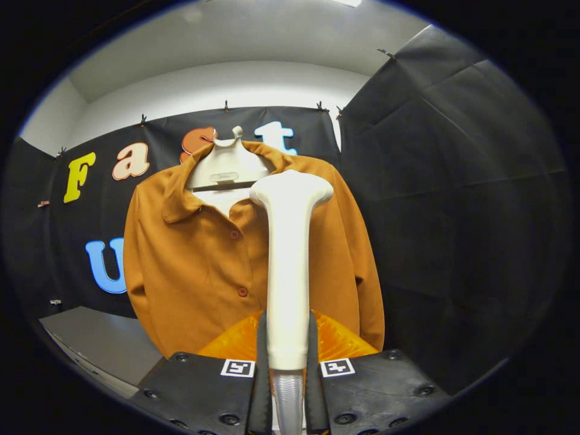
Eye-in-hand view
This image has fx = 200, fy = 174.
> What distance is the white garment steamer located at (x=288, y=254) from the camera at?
About 13.6 centimetres from the camera.
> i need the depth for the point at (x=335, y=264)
It's roughly 28.5 centimetres from the lens.
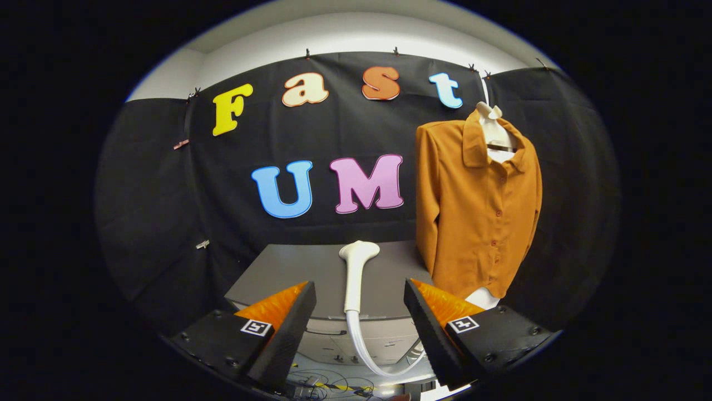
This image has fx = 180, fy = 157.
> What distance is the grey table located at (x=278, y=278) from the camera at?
About 42.7 centimetres from the camera.
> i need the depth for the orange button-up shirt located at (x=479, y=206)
It's roughly 37.3 centimetres from the lens.
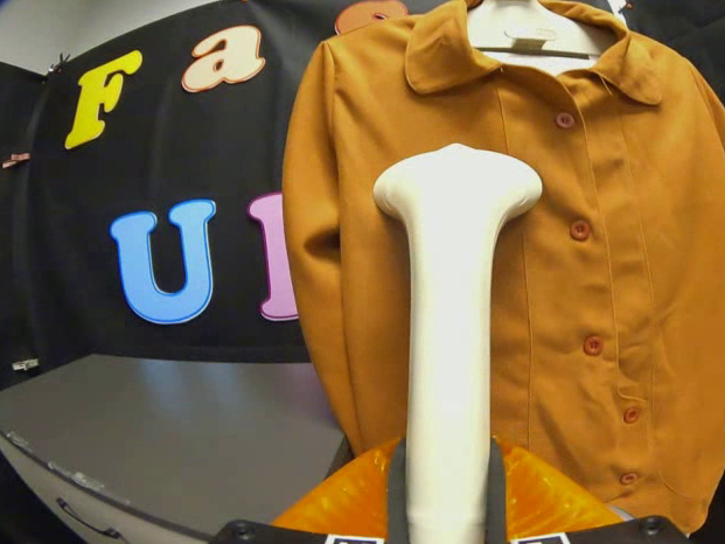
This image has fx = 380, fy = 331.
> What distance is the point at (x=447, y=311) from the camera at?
About 13.7 centimetres from the camera.
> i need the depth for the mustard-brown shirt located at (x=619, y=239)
It's roughly 23.4 centimetres from the lens.
